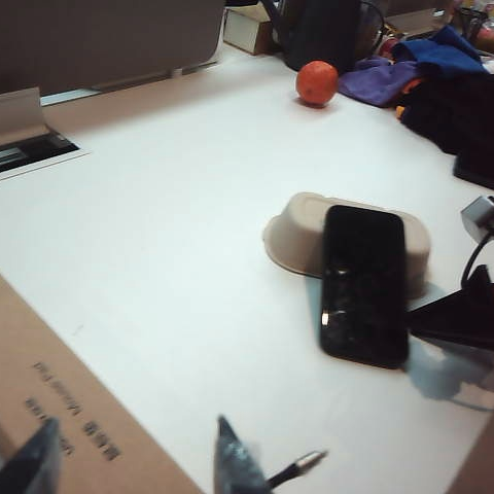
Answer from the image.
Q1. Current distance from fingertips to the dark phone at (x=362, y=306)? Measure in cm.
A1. 39.9 cm

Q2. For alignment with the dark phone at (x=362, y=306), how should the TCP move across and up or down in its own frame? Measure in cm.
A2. Right by 17.9 cm, then down by 18.7 cm

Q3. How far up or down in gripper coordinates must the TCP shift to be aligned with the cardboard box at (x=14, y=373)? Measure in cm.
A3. Down by 14.4 cm

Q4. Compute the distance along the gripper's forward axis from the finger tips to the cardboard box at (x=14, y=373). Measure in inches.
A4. 6.5 in

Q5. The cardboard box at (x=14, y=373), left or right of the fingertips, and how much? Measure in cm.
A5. Left by 10.3 cm

